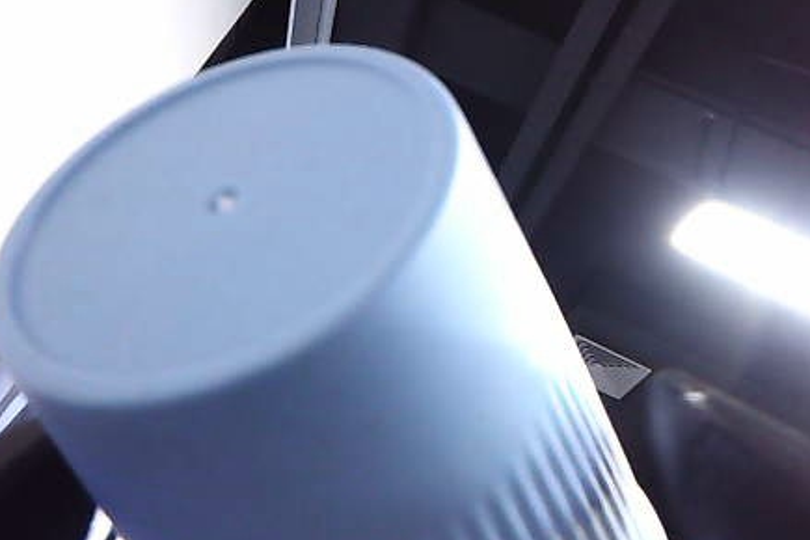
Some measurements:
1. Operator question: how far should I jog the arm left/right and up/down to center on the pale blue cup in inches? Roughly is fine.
Slide 0 inches left and 1 inch up.
